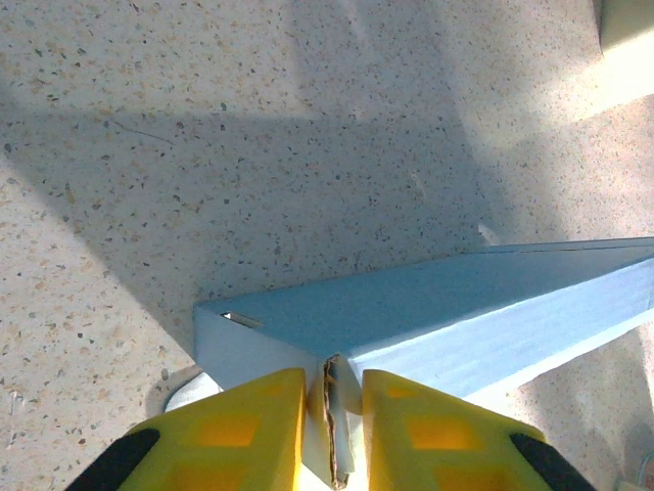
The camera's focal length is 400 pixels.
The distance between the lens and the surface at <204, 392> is 20.0cm.
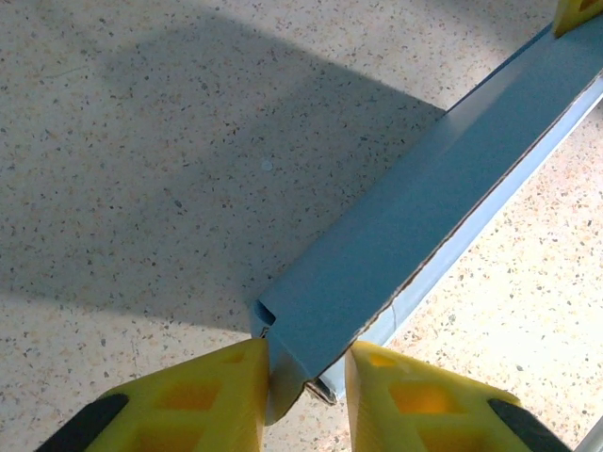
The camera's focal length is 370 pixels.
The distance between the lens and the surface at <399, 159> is 26.3cm.
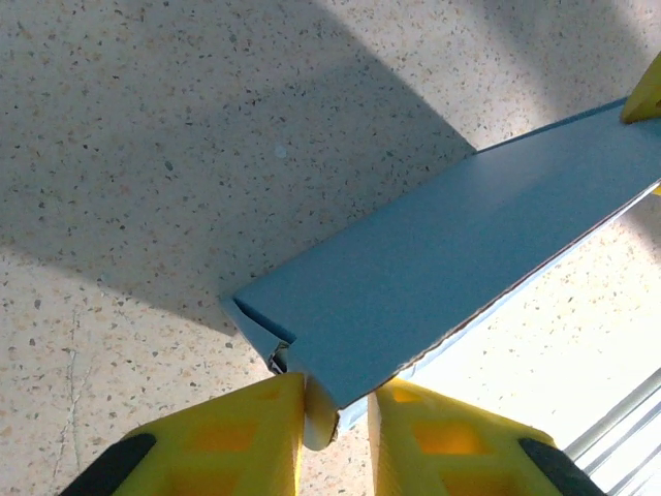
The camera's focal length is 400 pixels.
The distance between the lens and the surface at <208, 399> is 22.2cm.
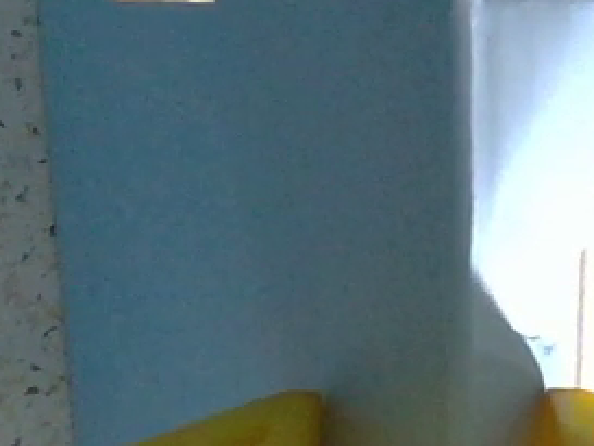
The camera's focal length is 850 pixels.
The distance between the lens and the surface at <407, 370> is 8.0cm.
